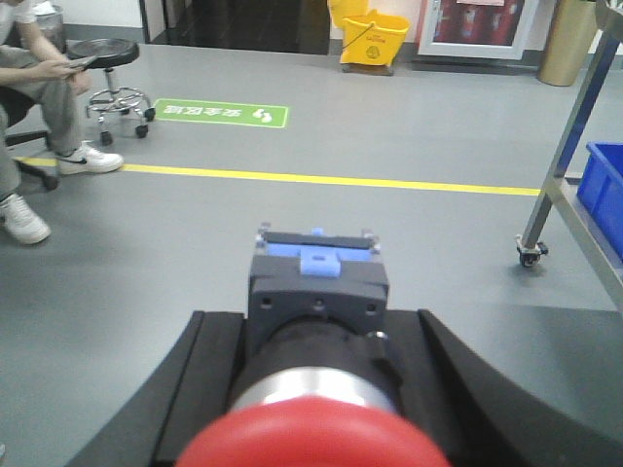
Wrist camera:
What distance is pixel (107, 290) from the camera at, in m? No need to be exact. 1.58 m
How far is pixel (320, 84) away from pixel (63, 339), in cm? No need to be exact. 220 cm
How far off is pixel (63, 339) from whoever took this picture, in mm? 1423 mm
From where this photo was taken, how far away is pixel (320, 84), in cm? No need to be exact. 308 cm
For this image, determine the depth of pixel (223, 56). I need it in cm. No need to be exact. 343 cm
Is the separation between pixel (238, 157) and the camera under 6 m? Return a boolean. true
